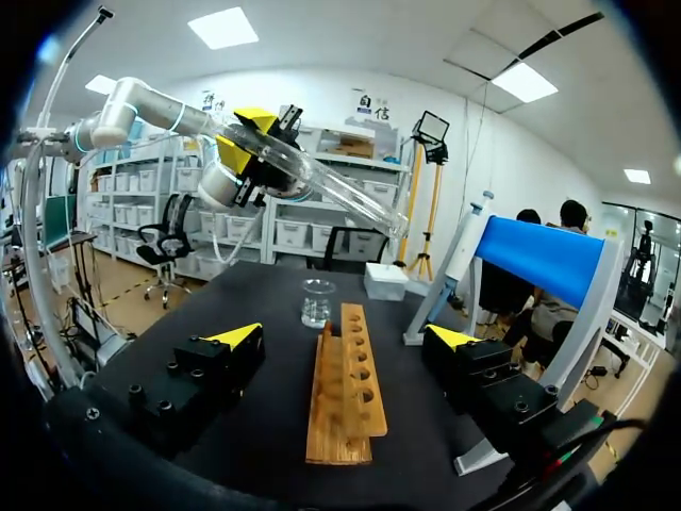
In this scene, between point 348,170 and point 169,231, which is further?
point 348,170

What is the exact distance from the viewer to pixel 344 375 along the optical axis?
0.203 metres

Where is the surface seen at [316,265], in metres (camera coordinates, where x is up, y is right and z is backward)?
(-0.125, -0.225, -1.763)

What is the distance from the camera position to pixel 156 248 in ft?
4.601

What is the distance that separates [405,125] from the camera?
7.202ft

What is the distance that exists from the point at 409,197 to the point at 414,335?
5.050ft

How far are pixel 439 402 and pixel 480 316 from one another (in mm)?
2212

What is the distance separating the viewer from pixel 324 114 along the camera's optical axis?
2163 millimetres

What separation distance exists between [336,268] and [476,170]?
6.974 ft

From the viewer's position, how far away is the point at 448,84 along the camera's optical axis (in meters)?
1.912

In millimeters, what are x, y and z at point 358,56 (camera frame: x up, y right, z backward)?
(2065, 139, -1744)

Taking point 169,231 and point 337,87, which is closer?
point 169,231

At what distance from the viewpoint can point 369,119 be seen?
218.4cm

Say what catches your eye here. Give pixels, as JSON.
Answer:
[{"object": "test tube", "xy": [320, 181]}]

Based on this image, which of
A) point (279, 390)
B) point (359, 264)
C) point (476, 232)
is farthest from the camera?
point (359, 264)

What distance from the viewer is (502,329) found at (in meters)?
1.880

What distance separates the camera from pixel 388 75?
203.7 centimetres

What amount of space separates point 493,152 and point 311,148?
7.535 ft
